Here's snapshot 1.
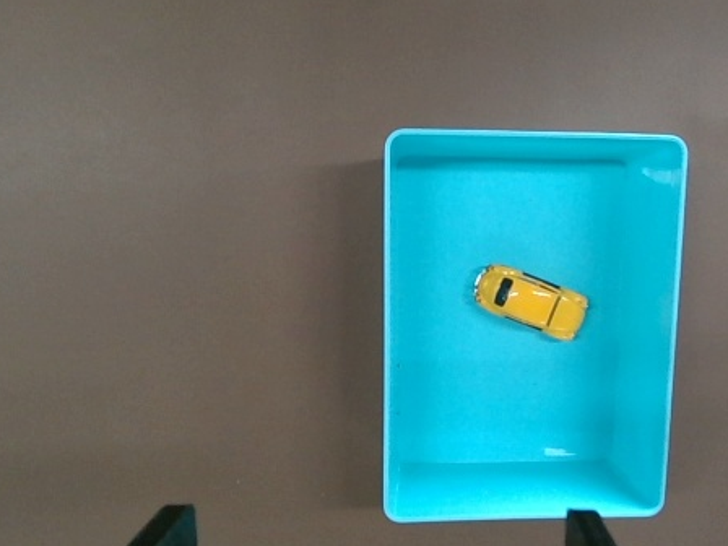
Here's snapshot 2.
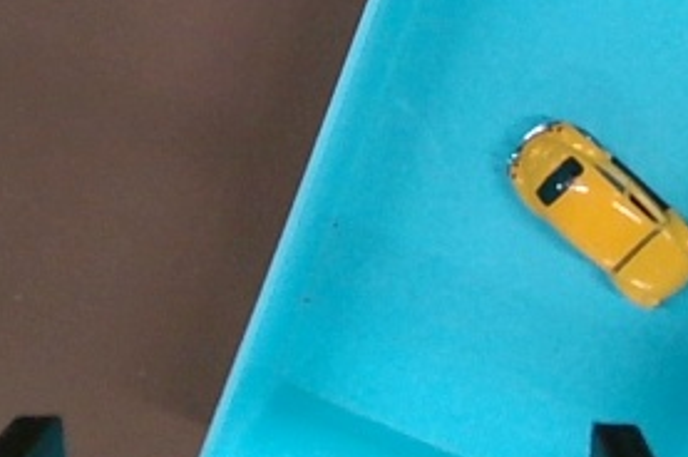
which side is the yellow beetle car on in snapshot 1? right
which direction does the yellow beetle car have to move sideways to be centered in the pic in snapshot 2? left
